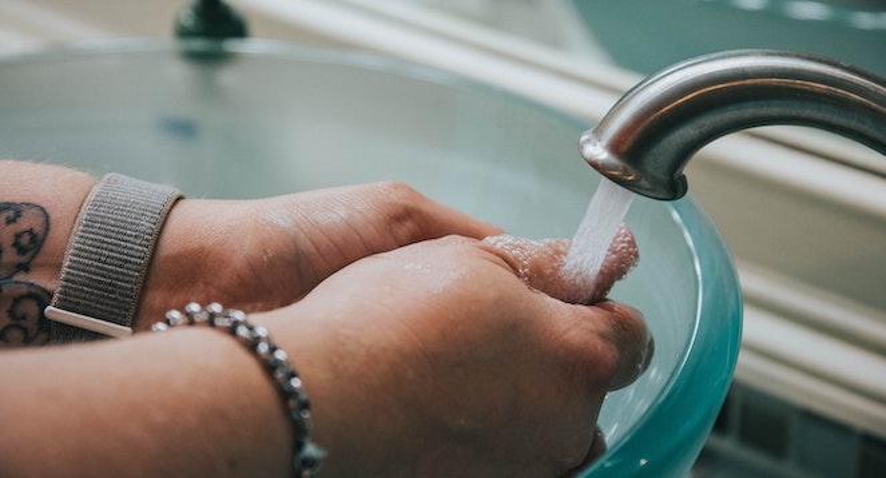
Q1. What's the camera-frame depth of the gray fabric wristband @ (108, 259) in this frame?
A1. 46.3 centimetres

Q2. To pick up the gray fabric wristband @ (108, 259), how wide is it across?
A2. 2.8 centimetres

